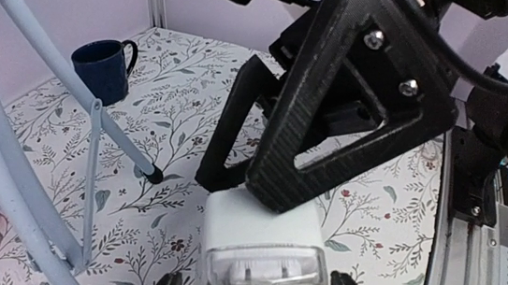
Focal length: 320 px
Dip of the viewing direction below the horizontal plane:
41 degrees
